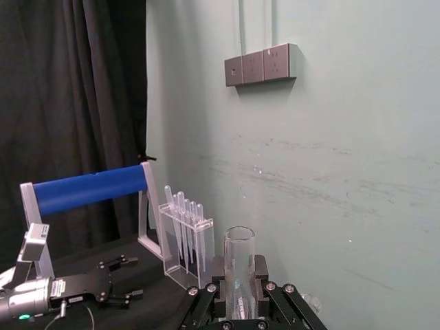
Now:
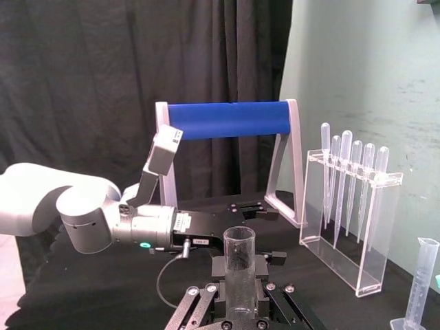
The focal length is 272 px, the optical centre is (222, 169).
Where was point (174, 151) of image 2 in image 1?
[43, 243]
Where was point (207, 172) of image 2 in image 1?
[85, 221]
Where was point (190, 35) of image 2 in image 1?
[49, 93]
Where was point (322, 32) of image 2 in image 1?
[174, 90]
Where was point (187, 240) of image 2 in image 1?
[63, 302]
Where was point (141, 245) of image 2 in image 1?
[20, 318]
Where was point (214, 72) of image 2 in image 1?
[79, 128]
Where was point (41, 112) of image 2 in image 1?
out of view
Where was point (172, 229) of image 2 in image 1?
[49, 296]
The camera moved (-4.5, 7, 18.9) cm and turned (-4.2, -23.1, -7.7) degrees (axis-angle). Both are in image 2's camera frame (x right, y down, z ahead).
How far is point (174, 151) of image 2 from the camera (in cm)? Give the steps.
In image 1: (43, 243)
Lens distortion: small
Without the rotation = (43, 243) rotated by (4.2, 23.1, 7.7) degrees = (169, 198)
Disparity in y = 198 - 151 = 47 px
Pixels from centre = 198 - 169 = 29 px
Depth = (focal length * move down - pixels from centre * move ahead) / disparity = (272 * 7 - 29 * 18.9) / 47 = (1904 - 548.1) / 47 = 1355.9 / 47 = 28.8 cm
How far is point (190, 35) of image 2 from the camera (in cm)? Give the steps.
In image 1: (49, 93)
Lens distortion: small
Without the rotation = (49, 93) rotated by (4.2, 23.1, 7.7) degrees = (186, 70)
Disparity in y = 70 - 35 = 35 px
Pixels from centre = 70 - 169 = -99 px
Depth = (focal length * move down - pixels from centre * move ahead) / disparity = (272 * 7 - (-99) * 18.9) / 35 = (1904 - (-1871.1)) / 35 = 3775.1 / 35 = 107.9 cm
